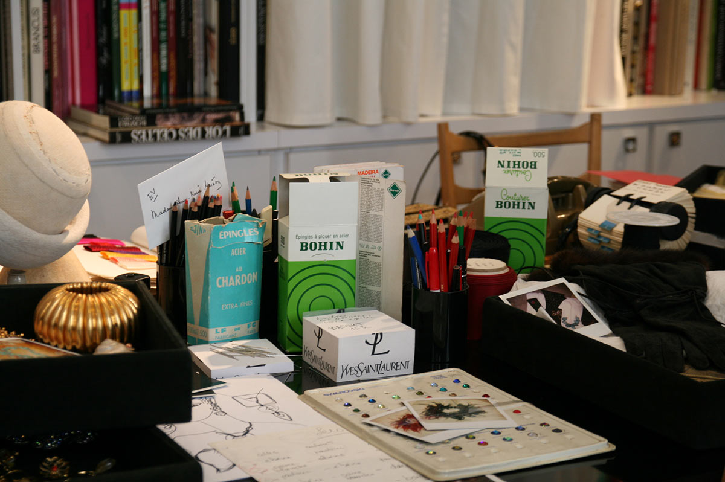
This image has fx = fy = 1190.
Query: Find the distance between the gold fluted ornament and the camera. In m, please.
Result: 1.02
Query: Depth to the handwritten note card at (180, 189), please. In m, please.
Result: 1.25
Query: Tell me the distance from the camera to the black book on shelf at (150, 119). In m, please.
Result: 1.98
